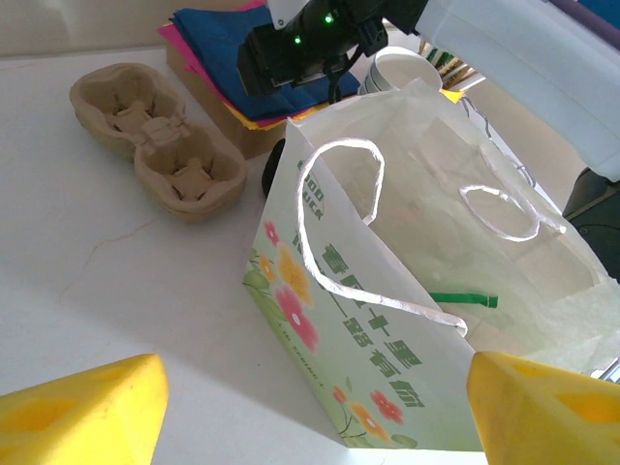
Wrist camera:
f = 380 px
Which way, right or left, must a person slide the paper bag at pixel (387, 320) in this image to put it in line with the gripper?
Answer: left
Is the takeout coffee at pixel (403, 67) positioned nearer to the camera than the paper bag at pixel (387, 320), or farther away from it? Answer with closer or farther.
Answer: farther
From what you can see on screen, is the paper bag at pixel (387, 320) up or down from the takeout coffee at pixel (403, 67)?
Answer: down
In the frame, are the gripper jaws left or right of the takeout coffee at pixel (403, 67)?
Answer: left
